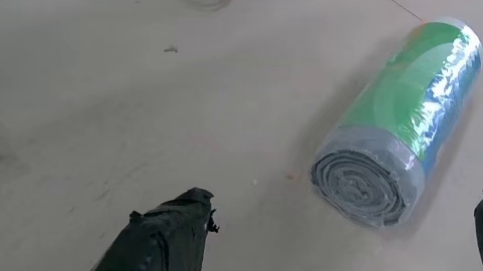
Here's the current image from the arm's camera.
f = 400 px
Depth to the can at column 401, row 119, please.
Approx. 190 mm.
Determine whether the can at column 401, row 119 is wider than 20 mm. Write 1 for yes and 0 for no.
1
